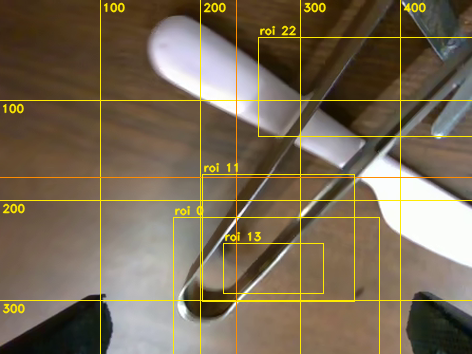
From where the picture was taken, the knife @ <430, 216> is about 12.8 cm away.
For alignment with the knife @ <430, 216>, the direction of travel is right.
